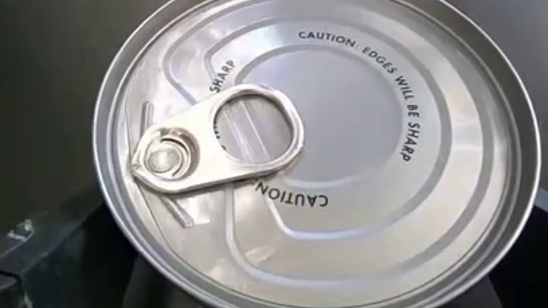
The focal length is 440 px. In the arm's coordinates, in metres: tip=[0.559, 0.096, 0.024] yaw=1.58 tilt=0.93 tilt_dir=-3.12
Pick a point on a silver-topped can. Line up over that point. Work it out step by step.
Silver-topped can: at (314, 145)
Where the gripper would land: (314, 189)
Error right in the picture ≈ -0.002 m
Error up in the picture ≈ -0.003 m
Picture right, in the arm's axes = (cos(yaw), sin(yaw)) = (cos(1.58), sin(1.58)) = (-0.009, 1.000)
Picture up, in the arm's axes = (-sin(yaw), cos(yaw)) = (-1.000, -0.009)
Move = error right * picture right + error up * picture up = -0.002 * (-0.009, 1.000) + (-0.003) * (-1.000, -0.009) = (0.003, -0.002) m
New position = tip + move = (0.559, 0.096) + (0.003, -0.002) = (0.562, 0.094) m
Length of the move = sqrt(0.003^2 + (-0.002)^2) = 0.004 m
Lined up before the move (within 0.02 m)? 0.004 < 0.02, so yes
